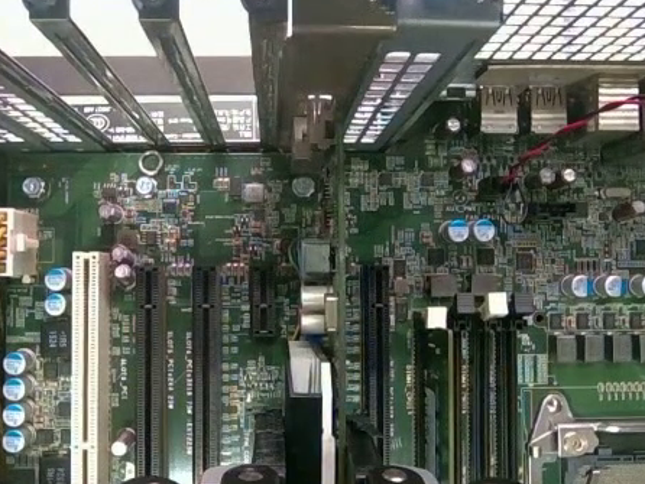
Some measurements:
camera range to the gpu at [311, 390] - 13.6 cm
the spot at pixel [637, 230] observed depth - 22.3 cm
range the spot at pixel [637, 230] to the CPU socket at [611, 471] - 9.1 cm
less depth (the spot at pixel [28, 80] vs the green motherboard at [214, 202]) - the spot at pixel [28, 80]
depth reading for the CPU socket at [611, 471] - 21.4 cm
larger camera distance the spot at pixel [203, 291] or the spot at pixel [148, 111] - the spot at pixel [203, 291]
